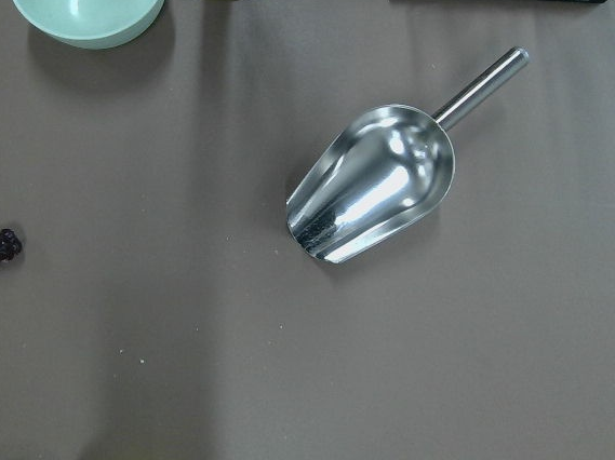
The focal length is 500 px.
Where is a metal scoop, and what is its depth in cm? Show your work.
Position in the image: (385, 173)
Endpoints: (306, 251), (500, 58)
Size in the image = √((500 − 306)² + (251 − 58)²) = 274 px
Real size ≈ 22.8 cm
Distance from the camera = focal length × real size ÷ size in the image = 500 × 22.8 ÷ 274 = 41.6 cm
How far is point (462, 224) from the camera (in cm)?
43.8
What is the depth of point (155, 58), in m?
0.462
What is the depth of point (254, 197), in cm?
43.9
